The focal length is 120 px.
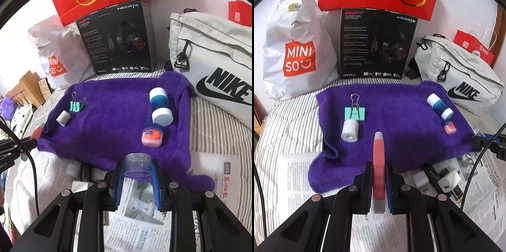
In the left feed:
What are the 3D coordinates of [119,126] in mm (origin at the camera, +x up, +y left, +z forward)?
(-1, 12, 235)

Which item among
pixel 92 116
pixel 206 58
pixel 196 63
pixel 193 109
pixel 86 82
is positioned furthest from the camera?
pixel 86 82

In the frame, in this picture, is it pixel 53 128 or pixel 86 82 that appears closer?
pixel 53 128

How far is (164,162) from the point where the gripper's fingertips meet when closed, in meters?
0.06

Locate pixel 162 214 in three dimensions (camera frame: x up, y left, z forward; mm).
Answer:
(-126, -48, 128)

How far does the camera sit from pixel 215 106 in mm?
210

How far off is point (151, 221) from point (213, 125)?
0.669 ft

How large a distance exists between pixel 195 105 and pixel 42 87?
938 mm

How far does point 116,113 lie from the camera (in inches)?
10.24

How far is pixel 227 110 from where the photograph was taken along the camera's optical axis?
182 mm

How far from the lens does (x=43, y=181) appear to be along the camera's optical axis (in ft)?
0.69

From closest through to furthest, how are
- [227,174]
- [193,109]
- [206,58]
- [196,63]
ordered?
[227,174]
[206,58]
[196,63]
[193,109]

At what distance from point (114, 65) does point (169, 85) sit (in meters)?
0.21

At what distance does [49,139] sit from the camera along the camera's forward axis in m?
0.26

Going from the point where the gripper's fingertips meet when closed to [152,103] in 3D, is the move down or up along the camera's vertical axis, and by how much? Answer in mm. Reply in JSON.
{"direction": "up", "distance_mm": 85}

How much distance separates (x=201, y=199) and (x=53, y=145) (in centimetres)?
25.7

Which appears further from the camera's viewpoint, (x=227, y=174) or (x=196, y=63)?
(x=196, y=63)

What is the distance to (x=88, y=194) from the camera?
0.06m

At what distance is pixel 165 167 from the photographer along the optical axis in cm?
16.0

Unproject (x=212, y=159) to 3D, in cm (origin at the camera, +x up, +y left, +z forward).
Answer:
(-5.2, -13.7, 14.9)

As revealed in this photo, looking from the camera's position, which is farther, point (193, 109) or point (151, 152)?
point (193, 109)

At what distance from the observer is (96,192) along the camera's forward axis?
0.07m

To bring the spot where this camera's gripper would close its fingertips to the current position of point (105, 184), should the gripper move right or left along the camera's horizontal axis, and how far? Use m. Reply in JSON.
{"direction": "left", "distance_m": 0.029}

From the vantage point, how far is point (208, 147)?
0.545 ft

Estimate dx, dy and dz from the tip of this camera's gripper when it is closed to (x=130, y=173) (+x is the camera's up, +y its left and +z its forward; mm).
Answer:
(-9, 10, -5)

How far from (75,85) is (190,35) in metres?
0.34

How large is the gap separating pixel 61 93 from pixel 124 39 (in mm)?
314
